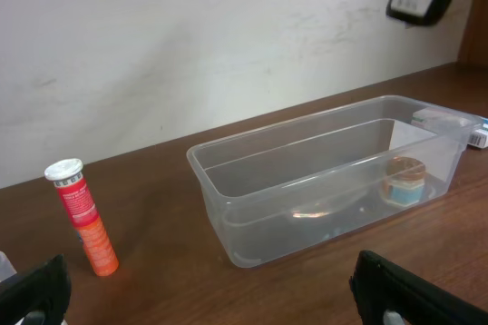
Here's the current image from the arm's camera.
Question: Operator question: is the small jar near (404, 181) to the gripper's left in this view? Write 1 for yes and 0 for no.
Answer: 0

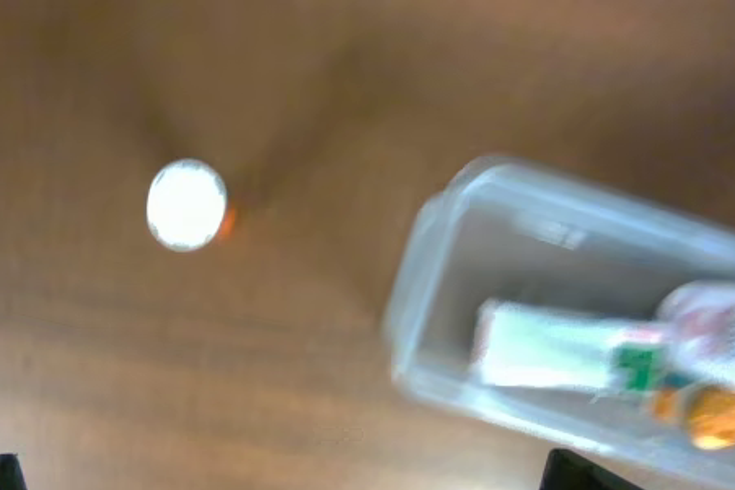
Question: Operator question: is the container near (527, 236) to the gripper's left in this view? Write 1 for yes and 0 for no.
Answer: 0

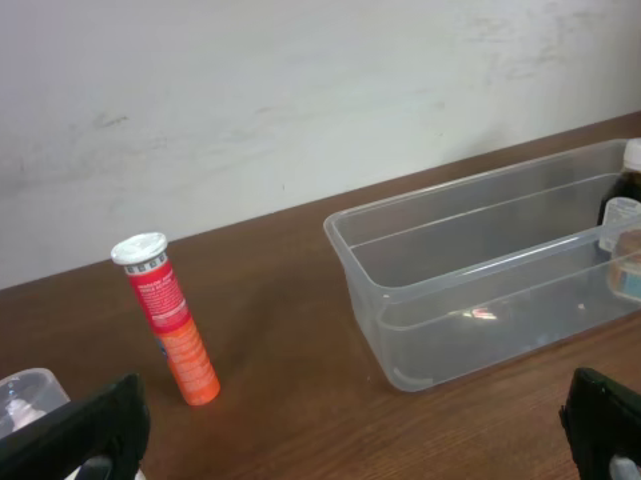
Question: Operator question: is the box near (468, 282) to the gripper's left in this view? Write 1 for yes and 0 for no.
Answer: 0

